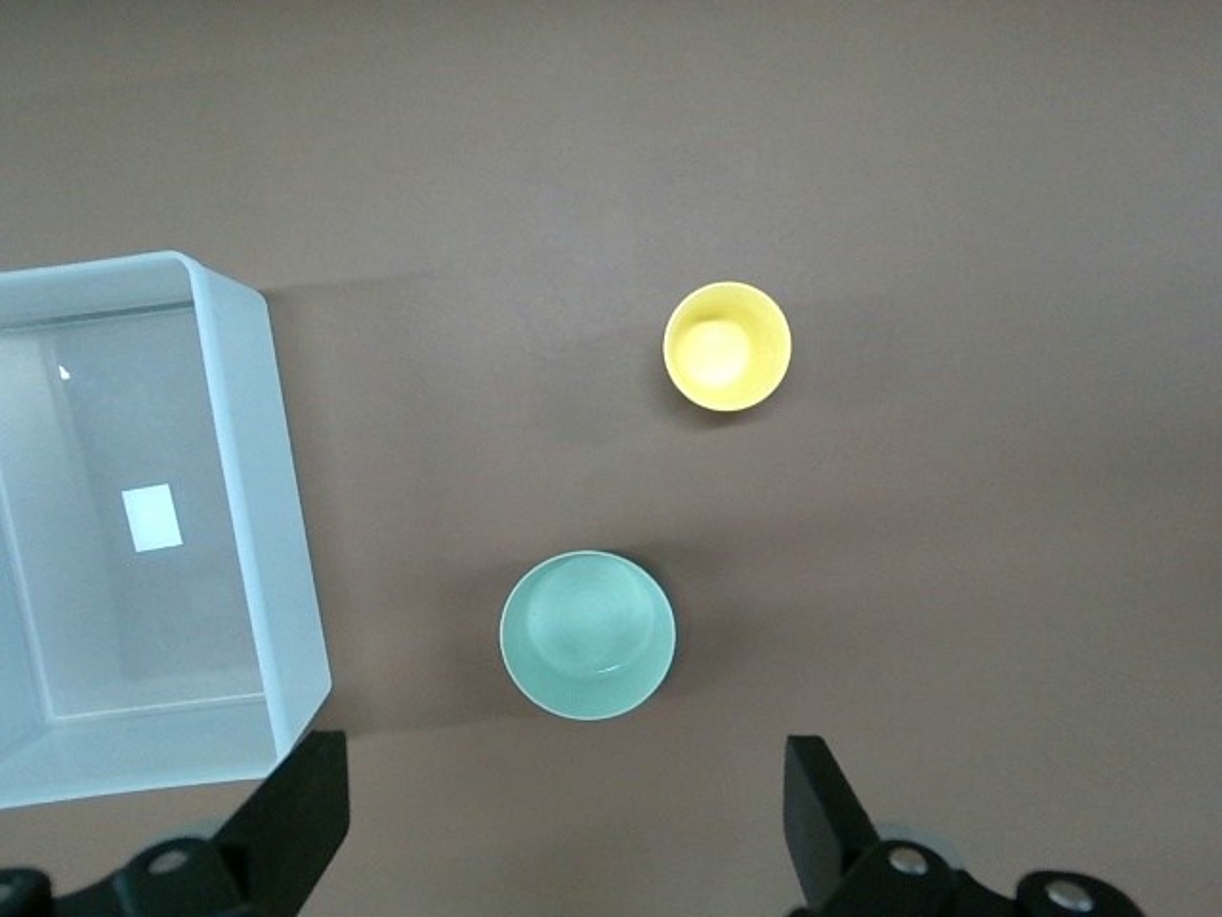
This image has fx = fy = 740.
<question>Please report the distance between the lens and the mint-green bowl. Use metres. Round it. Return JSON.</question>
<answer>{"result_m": 0.55}</answer>
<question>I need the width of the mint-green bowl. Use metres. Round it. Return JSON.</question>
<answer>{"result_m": 0.12}</answer>
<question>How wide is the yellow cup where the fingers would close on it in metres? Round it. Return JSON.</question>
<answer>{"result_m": 0.09}</answer>
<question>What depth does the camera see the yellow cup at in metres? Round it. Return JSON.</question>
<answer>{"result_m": 0.52}</answer>
